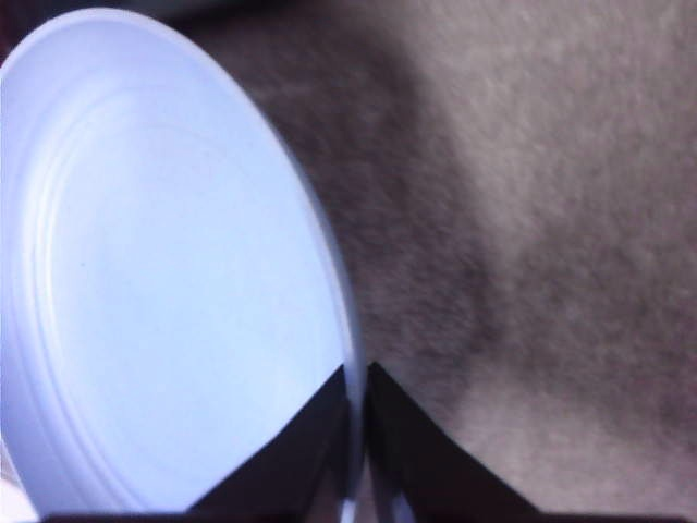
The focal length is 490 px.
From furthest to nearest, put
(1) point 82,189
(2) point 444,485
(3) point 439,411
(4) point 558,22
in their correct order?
(1) point 82,189, (3) point 439,411, (4) point 558,22, (2) point 444,485

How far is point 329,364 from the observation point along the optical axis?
0.128m

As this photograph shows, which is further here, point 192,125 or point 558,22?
point 192,125

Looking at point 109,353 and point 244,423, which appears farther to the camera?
point 109,353

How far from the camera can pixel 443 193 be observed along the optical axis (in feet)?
0.444

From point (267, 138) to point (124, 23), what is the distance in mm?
64

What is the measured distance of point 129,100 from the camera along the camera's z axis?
0.154 m

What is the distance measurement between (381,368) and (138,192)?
0.106 m

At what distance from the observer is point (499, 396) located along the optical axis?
13.1 cm

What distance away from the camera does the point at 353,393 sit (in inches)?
4.14

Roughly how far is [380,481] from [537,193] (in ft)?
0.251

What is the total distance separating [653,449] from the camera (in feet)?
0.370

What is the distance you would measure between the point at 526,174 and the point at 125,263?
0.465 ft

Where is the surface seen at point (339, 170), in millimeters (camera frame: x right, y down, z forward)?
(-6, -28, 153)

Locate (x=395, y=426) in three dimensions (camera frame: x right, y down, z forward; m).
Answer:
(0.007, 0.030, 0.089)

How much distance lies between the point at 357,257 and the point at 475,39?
68mm

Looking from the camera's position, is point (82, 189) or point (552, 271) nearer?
point (552, 271)

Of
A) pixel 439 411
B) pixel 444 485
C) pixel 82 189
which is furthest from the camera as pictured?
pixel 82 189

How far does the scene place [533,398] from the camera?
0.127m

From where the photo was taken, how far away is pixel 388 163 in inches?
5.67

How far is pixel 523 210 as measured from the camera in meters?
0.125

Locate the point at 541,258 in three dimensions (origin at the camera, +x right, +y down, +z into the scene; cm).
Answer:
(4.6, 0.0, 12.3)

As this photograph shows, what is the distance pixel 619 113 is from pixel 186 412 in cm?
16.0
